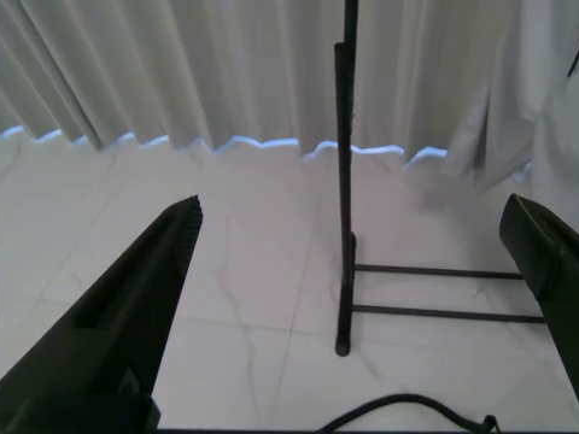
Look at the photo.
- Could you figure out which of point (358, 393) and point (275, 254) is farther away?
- Point (275, 254).
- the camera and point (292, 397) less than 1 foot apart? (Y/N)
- N.
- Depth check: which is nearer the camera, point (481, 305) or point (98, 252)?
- Point (481, 305).
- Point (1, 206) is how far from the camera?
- 5.3 feet.
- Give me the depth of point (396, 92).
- 4.6 feet.
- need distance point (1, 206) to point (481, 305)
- 5.9 feet.
